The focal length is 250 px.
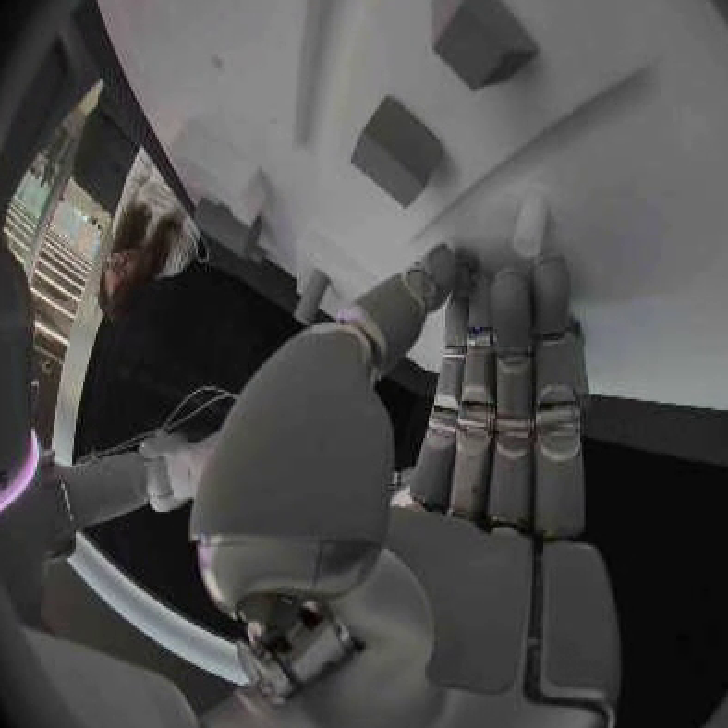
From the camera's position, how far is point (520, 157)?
5.5 cm

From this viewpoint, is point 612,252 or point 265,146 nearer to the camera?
point 612,252

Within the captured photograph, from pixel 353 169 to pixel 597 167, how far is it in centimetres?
8.9

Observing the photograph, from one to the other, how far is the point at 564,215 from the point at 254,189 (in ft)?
0.546

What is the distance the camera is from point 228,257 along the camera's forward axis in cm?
45.5

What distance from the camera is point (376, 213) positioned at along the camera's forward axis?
0.110 m

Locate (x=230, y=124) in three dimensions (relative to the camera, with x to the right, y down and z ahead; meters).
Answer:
(-0.076, -0.101, 0.101)

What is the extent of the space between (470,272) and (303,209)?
0.109 metres

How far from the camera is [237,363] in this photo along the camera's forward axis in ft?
3.068

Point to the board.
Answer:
(690, 200)

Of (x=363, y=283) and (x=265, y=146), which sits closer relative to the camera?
(x=265, y=146)

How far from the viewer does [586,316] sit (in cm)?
8.6

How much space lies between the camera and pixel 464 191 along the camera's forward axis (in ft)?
0.230

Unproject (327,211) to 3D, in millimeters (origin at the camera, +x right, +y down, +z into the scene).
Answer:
(-22, -71, 135)

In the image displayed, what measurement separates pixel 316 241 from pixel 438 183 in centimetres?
10.7

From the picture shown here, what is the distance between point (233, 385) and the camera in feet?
3.000

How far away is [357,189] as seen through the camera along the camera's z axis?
103 millimetres

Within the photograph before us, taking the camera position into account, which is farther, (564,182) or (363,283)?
(363,283)
